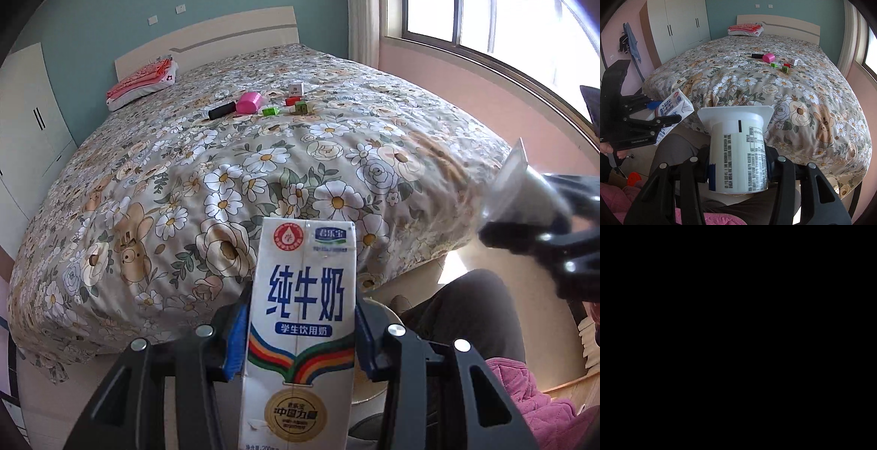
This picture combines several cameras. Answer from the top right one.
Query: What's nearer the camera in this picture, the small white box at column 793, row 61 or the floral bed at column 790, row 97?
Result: the floral bed
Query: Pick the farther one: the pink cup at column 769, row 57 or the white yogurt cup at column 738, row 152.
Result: the pink cup
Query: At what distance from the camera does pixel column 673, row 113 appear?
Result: approx. 16.4 cm
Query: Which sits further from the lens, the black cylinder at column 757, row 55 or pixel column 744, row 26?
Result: pixel column 744, row 26
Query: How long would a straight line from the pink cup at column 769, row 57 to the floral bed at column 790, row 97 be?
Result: approx. 37.6 cm
